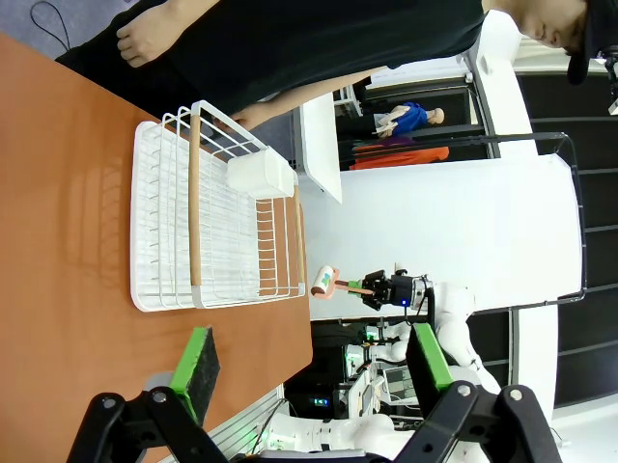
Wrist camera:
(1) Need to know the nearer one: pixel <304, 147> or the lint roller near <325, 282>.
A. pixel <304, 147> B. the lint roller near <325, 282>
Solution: B.
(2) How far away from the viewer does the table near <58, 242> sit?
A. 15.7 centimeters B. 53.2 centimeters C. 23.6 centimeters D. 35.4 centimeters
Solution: D.
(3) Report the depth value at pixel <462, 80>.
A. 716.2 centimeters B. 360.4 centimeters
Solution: B.
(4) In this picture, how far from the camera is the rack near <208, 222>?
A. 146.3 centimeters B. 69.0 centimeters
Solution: B.
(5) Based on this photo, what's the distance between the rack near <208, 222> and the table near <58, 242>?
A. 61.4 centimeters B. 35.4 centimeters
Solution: B.
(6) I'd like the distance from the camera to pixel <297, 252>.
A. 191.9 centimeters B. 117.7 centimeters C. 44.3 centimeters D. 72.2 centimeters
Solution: B.
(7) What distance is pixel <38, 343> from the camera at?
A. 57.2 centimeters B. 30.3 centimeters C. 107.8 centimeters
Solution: B.
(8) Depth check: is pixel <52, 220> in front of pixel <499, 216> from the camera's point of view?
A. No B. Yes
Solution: B.
